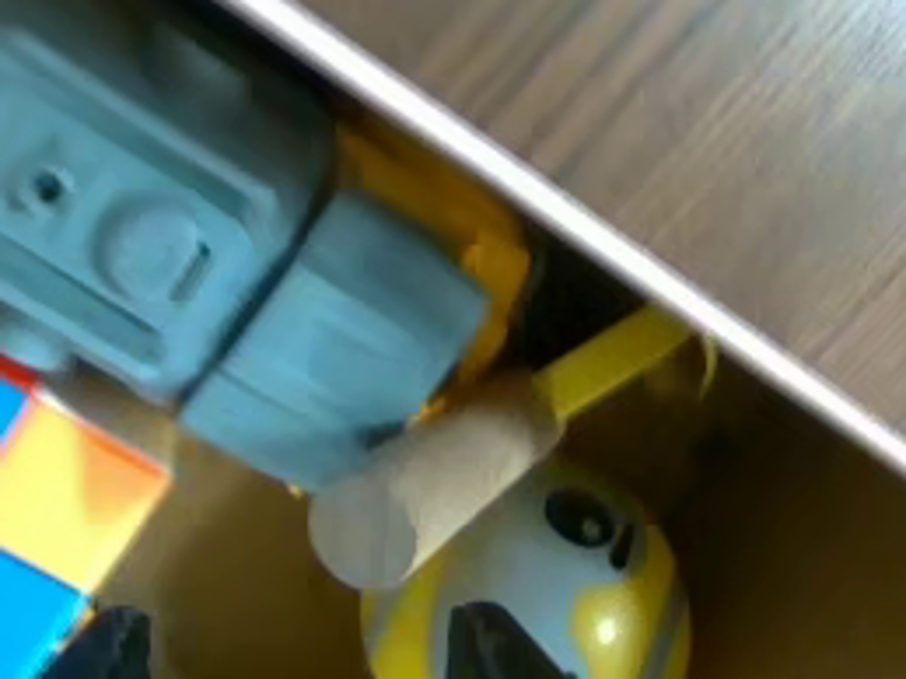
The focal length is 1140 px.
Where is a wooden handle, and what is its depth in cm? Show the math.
Pixel: (453, 463)
Edge pixels: (401, 436), (467, 522)
Span in pixels = √((467 - 401)² + (522 - 436)²) = 108 px
Physical span ≈ 1.4 cm
Distance = focal length · physical span / span in pixels = 1140 · 1.4 / 108 = 14.8 cm
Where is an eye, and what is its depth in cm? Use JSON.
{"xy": [575, 516], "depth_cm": 19.3}
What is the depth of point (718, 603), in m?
0.206
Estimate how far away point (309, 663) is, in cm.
24.4
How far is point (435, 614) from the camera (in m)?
0.192
